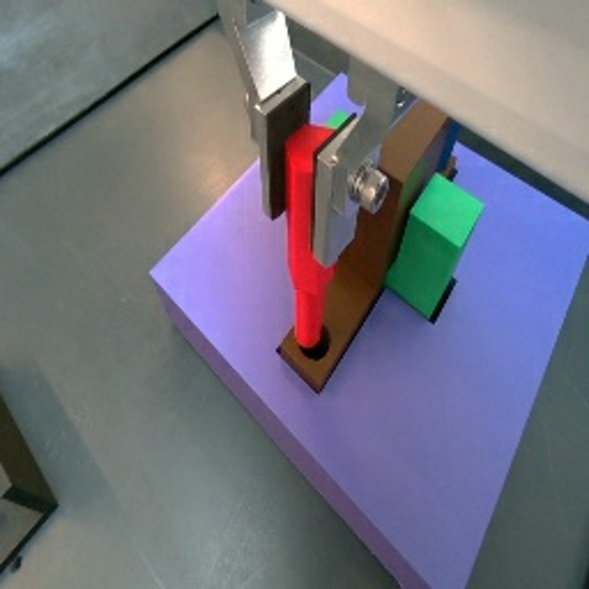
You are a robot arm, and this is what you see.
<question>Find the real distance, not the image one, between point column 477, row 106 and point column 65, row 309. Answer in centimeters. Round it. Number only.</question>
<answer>33</answer>
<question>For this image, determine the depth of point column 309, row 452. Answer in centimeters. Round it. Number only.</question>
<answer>20</answer>
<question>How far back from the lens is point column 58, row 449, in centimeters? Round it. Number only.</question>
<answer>25</answer>
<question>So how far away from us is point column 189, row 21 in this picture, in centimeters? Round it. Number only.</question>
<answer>46</answer>
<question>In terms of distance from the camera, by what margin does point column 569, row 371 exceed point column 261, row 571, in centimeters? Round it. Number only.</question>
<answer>5</answer>
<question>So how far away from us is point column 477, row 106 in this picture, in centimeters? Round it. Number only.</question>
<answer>6</answer>
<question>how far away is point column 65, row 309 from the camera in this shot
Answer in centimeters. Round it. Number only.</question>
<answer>30</answer>
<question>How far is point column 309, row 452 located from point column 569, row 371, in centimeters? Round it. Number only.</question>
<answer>22</answer>
